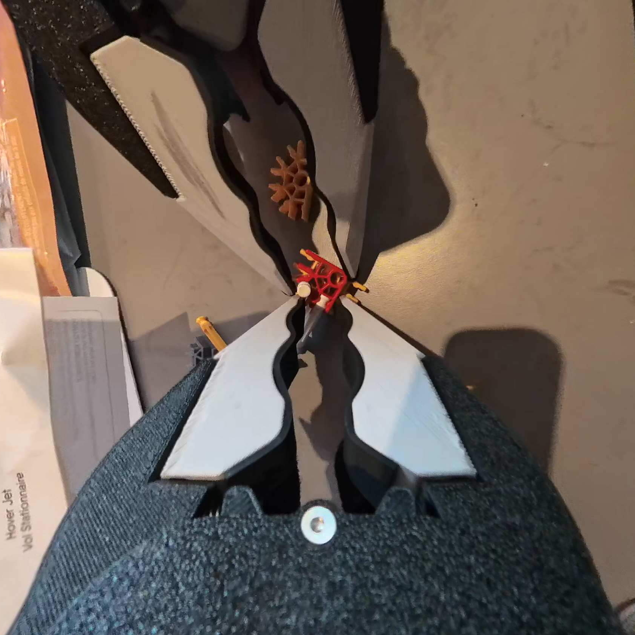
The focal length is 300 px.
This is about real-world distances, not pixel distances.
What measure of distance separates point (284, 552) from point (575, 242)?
6.09 inches

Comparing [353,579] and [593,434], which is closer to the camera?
[353,579]

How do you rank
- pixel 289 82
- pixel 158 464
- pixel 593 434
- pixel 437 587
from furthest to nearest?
1. pixel 593 434
2. pixel 289 82
3. pixel 158 464
4. pixel 437 587

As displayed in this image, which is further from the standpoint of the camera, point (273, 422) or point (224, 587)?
point (273, 422)

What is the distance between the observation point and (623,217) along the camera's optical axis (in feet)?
0.39

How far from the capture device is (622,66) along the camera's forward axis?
118 mm

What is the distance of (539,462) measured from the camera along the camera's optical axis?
0.14m

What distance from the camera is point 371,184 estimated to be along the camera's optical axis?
154 mm

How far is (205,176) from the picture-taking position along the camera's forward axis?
4.29 inches

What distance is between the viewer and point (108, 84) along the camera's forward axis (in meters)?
0.09

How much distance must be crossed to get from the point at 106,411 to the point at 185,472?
120 mm

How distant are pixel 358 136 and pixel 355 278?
0.07 m

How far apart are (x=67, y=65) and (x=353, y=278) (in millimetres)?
121

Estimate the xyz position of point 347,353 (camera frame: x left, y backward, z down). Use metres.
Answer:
(-0.011, -0.106, 0.013)

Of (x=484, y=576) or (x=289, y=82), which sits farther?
(x=289, y=82)

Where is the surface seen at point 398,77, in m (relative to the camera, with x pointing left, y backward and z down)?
(-0.038, -0.147, -0.112)

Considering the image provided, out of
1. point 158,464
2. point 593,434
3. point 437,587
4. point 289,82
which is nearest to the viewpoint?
point 437,587

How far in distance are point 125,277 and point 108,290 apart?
0.053ft

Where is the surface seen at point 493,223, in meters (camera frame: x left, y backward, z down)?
(-0.079, -0.137, -0.042)

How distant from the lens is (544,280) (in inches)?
5.15

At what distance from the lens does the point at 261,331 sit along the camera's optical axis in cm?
10.8

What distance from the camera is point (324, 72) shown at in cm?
9.3

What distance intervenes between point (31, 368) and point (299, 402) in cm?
12.1
